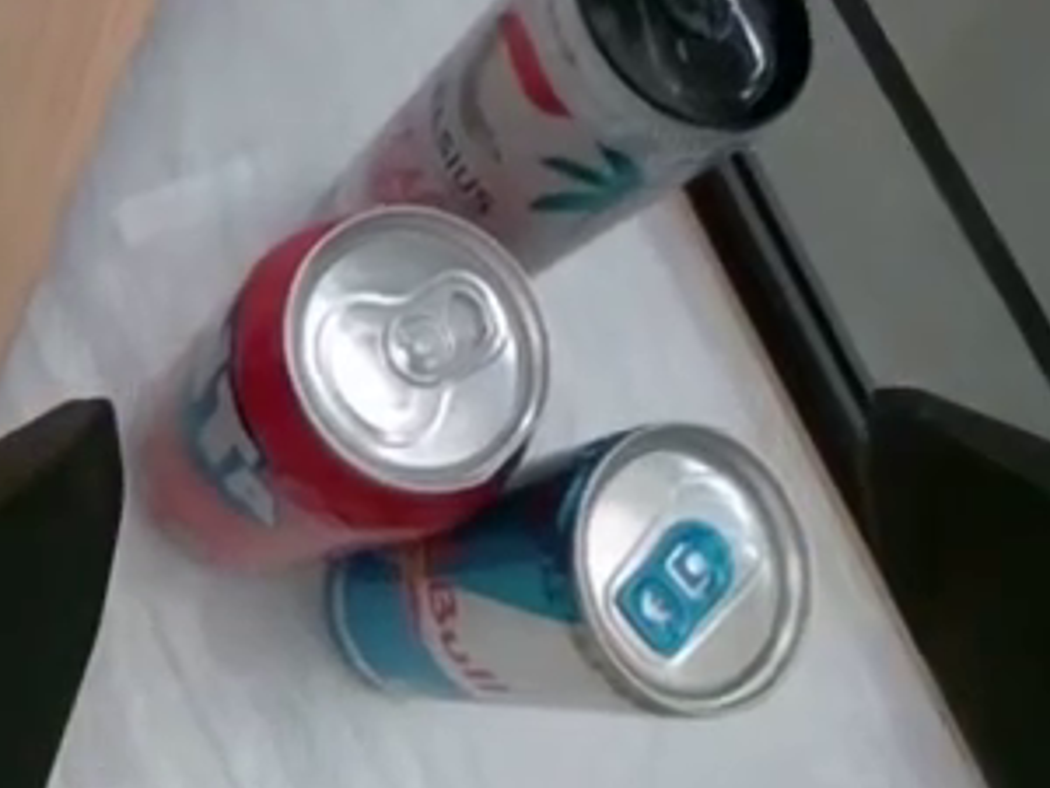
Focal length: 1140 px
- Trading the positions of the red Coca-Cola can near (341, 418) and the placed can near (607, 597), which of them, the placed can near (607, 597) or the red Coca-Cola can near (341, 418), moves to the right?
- the red Coca-Cola can
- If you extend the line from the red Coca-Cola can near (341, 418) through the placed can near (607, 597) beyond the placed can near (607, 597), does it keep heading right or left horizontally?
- right
